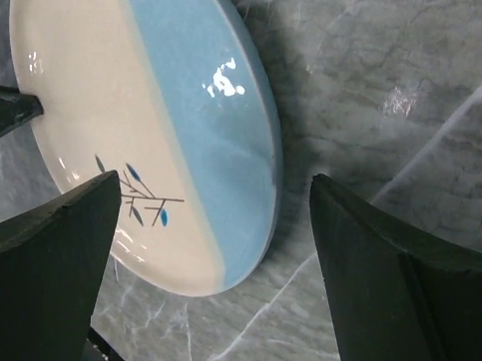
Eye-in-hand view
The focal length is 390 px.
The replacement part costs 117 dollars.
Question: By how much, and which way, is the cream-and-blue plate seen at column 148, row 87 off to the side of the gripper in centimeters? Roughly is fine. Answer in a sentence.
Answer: I need to move sideways to line up with the cream-and-blue plate seen at column 148, row 87, and the move is 3 centimetres left.

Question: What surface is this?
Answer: It is a dark grey, stone-like surface with pale veins.

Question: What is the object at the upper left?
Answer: A plate with a leafy sprig design.

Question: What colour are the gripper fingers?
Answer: The gripper fingers are black.

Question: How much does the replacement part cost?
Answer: 117 dollars

